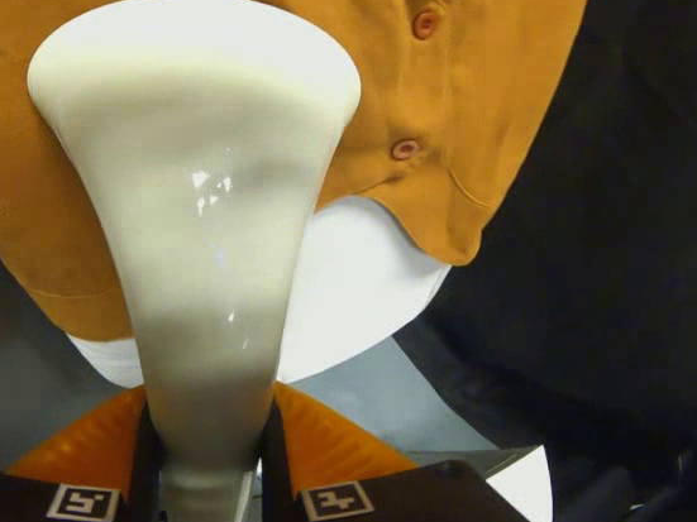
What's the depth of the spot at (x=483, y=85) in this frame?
19.3 cm.
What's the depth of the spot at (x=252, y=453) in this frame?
11.6 cm.
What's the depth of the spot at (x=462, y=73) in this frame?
18.3 cm.
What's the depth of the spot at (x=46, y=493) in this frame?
5.5 cm.
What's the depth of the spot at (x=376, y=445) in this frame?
10.4 cm.
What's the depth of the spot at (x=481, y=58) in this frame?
18.1 cm.
